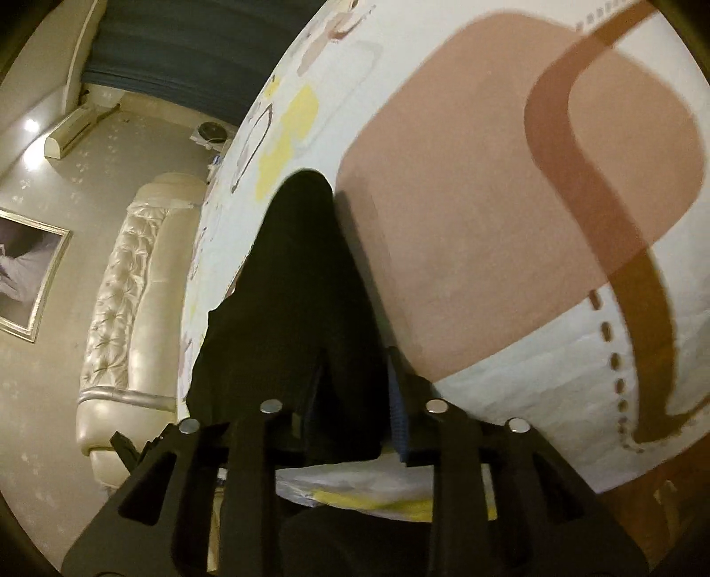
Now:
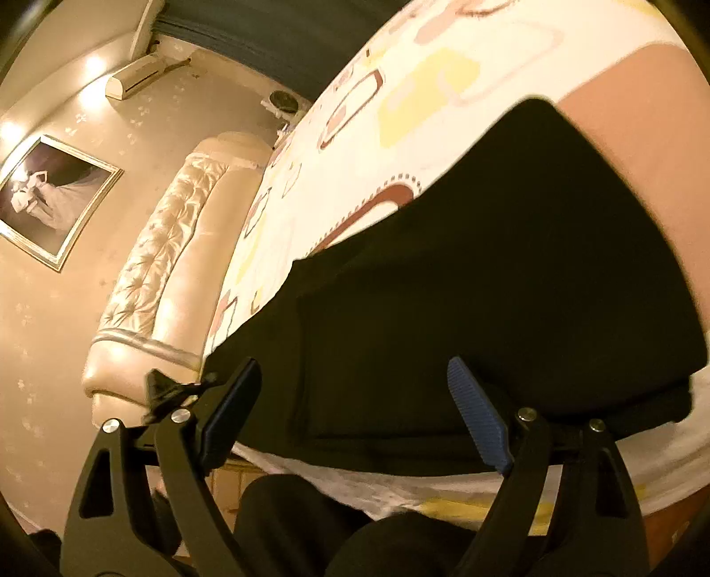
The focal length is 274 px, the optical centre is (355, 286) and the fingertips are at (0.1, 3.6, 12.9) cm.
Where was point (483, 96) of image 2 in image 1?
[309, 147]
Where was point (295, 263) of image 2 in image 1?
[210, 313]
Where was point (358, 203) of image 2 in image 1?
[246, 254]
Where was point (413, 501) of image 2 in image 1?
[308, 492]
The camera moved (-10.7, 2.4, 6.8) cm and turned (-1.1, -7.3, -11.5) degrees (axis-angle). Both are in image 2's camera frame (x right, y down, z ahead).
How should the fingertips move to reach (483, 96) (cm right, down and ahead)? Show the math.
In image 1: (309, 147)
Lens distortion: too large to triangulate
Estimated depth ≈ 19.8 cm
Right of the camera ≈ 12.5 cm
Down from the camera ≈ -18.6 cm
From the fingertips = (right, down, depth) - fingertips = (12.5, -18.6, 19.8) - (0.1, 3.6, 12.9) = (12.4, -22.2, 6.9) cm
Is that point where the fingertips would close? no
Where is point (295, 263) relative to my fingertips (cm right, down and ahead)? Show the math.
In image 1: (210, 313)
Lens distortion: too large to triangulate
Estimated depth ≈ 36.3 cm
Right of the camera ≈ -8.1 cm
Down from the camera ≈ -3.2 cm
From the fingertips = (right, down, depth) - fingertips = (-8.1, -3.2, 36.3) - (0.1, 3.6, 12.9) = (-8.2, -6.8, 23.4) cm
Is that point where the fingertips would close? no
